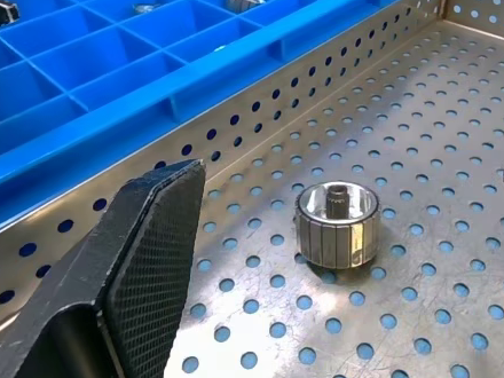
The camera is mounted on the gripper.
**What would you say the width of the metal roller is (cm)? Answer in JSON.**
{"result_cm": 3.4}

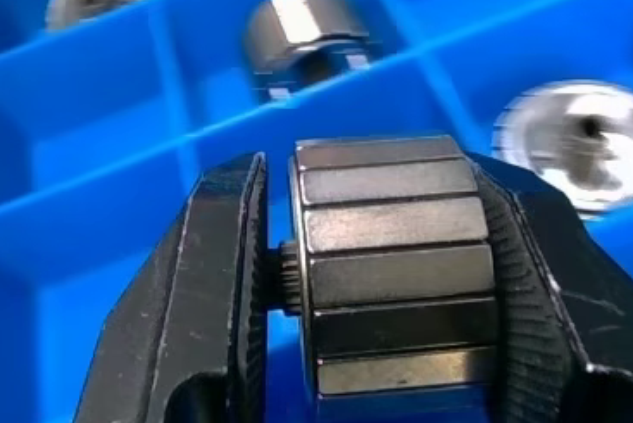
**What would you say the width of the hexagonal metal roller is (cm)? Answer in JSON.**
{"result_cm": 2.5}

